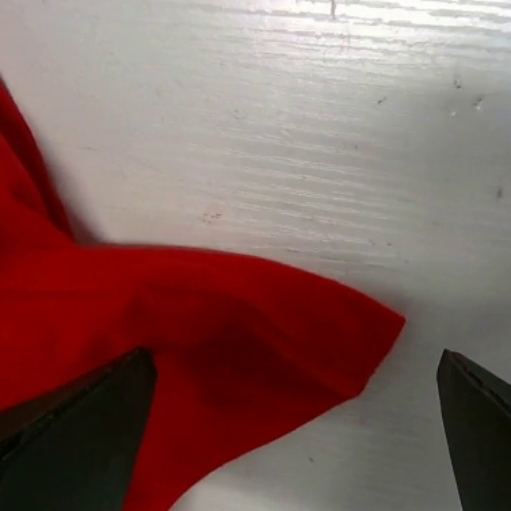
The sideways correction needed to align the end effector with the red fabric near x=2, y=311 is 8.8 cm to the left.
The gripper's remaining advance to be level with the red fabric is 1.6 cm.
